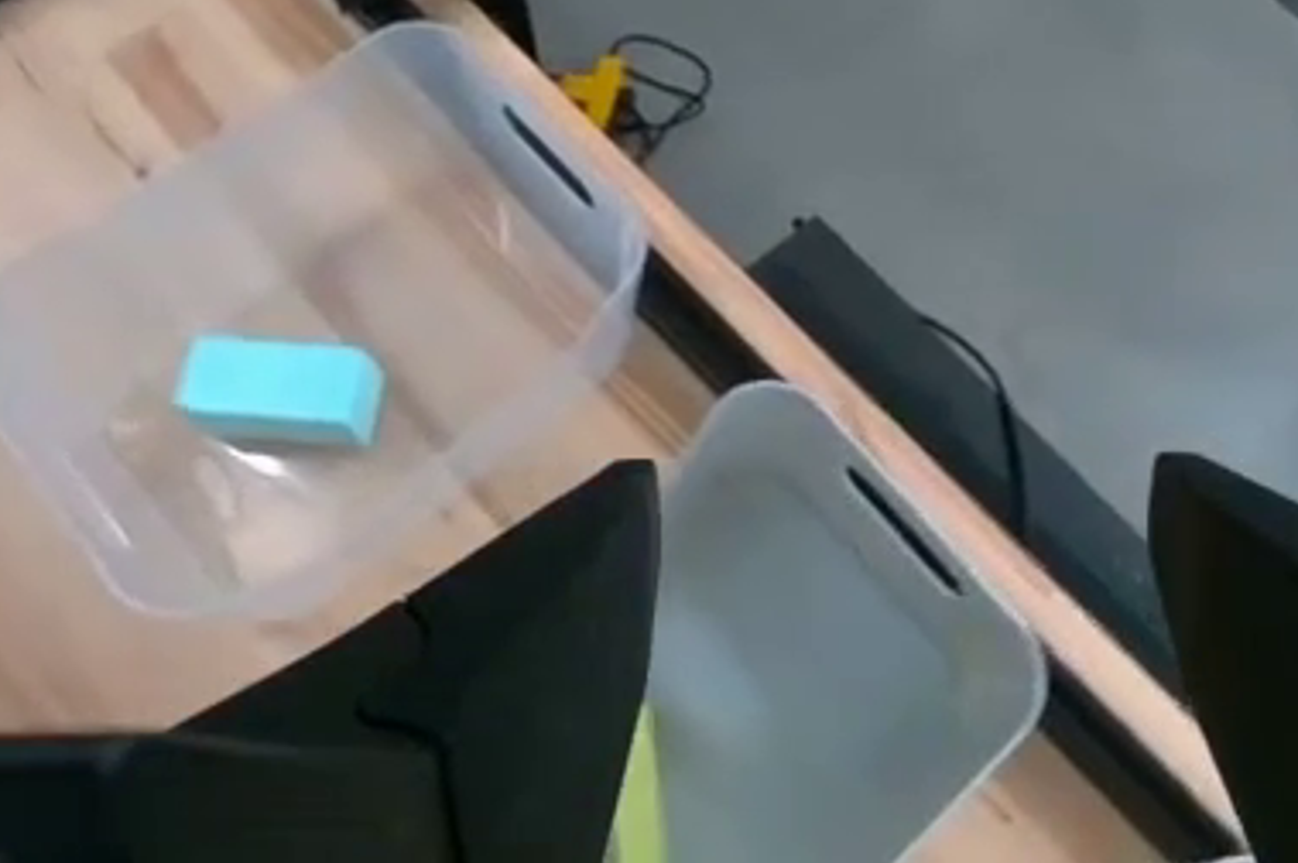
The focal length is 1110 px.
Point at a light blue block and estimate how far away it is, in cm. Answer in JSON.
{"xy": [268, 392], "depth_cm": 39.9}
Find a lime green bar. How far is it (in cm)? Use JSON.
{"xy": [642, 837], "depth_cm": 35.7}
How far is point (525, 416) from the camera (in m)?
0.427
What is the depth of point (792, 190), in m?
1.528
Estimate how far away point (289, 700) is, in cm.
6.2
